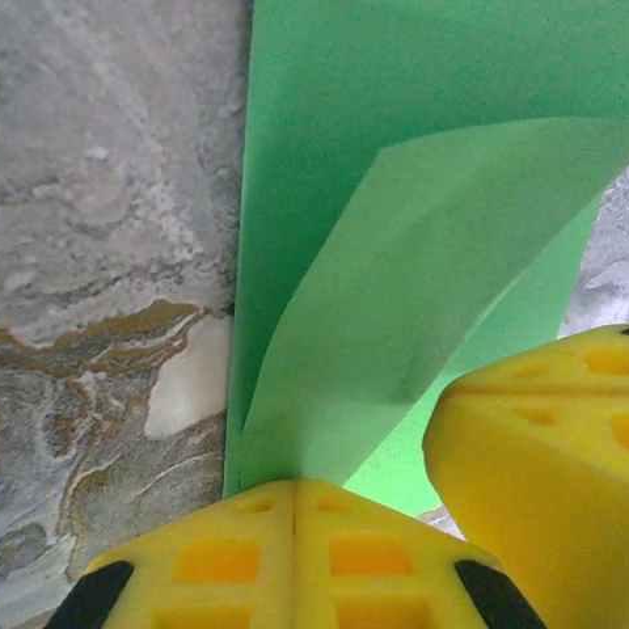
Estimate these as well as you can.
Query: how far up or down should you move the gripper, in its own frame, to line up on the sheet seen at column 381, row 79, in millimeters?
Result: 71mm up
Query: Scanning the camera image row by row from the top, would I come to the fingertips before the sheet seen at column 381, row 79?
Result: no
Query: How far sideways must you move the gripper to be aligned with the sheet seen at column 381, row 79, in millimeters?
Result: 12mm right
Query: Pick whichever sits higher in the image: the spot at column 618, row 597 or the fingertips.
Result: the fingertips
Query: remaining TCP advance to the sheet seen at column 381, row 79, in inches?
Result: 0.4in
